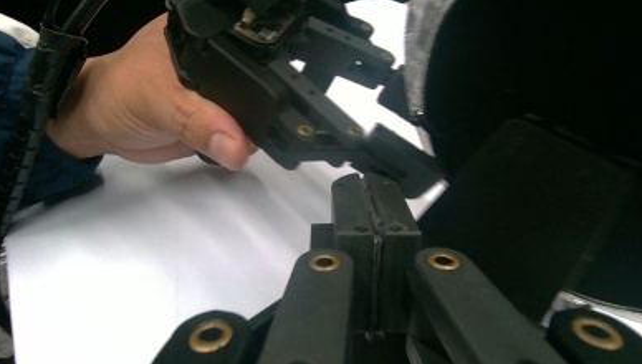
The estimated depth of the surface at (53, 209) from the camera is twenty-three centimetres.
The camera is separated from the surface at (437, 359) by seven centimetres.
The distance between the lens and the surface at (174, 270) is twenty centimetres.
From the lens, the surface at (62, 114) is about twenty centimetres away.
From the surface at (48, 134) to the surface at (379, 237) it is twenty-one centimetres.
